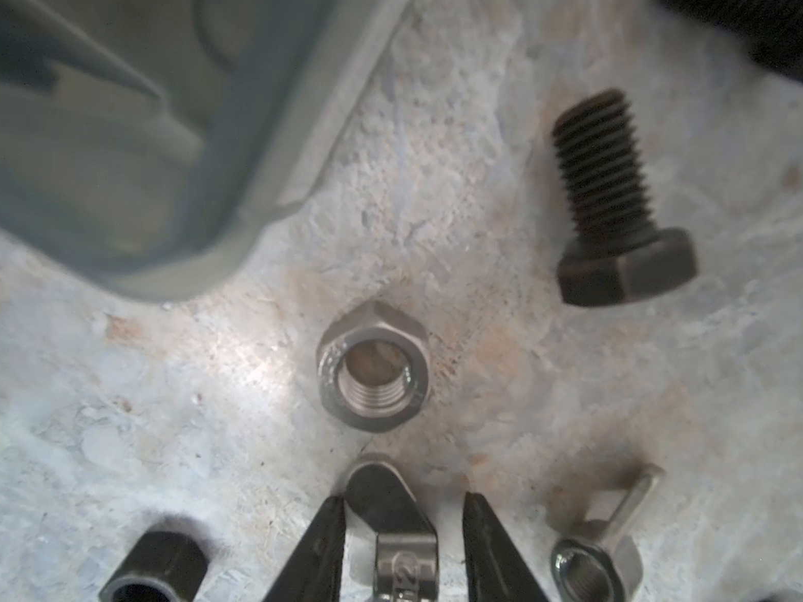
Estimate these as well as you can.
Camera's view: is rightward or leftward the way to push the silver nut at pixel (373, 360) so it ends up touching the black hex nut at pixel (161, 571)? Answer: leftward
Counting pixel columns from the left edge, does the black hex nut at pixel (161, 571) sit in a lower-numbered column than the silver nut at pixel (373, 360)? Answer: yes
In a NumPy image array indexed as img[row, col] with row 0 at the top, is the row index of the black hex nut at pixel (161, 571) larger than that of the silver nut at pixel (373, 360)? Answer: yes
